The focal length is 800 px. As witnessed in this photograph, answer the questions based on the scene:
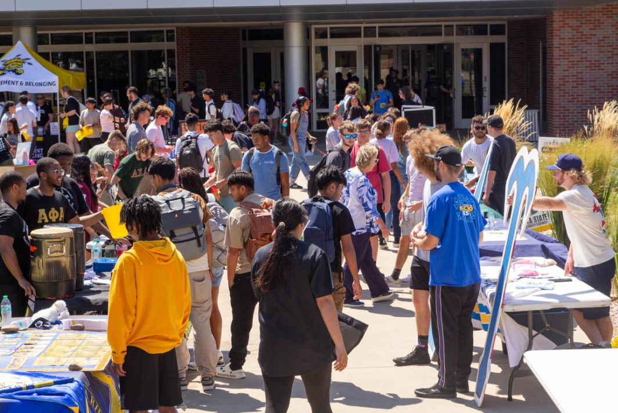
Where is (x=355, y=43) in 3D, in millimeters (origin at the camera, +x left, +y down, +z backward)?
(-1642, -5708, -27840)

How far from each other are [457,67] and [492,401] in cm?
2310

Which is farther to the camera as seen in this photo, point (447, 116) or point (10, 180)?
point (447, 116)

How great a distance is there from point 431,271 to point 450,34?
23.0 metres

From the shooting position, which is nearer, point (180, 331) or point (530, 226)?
point (180, 331)

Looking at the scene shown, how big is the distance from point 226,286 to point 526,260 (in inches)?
168

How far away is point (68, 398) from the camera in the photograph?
14.7 ft

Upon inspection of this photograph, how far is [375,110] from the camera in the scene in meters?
22.3

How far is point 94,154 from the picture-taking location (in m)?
10.9

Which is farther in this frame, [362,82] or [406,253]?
[362,82]

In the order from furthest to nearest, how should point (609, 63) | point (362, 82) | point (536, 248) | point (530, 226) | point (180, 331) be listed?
point (362, 82) > point (609, 63) > point (530, 226) > point (536, 248) > point (180, 331)

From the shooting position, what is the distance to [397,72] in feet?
86.3

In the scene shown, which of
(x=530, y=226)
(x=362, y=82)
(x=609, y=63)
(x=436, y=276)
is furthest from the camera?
(x=362, y=82)

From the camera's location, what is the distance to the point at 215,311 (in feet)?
23.1

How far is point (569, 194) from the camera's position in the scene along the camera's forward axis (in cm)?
660

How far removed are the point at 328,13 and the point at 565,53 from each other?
23.3ft

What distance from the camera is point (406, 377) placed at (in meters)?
6.81

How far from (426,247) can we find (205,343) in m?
1.98

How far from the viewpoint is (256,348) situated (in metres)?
7.70

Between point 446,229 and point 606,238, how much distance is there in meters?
1.51

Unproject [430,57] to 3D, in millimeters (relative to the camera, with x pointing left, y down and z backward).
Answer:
(-4292, -5268, -28210)

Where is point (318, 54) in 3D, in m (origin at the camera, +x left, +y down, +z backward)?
(-0.33, -5.32, -27.93)

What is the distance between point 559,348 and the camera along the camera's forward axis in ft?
21.6
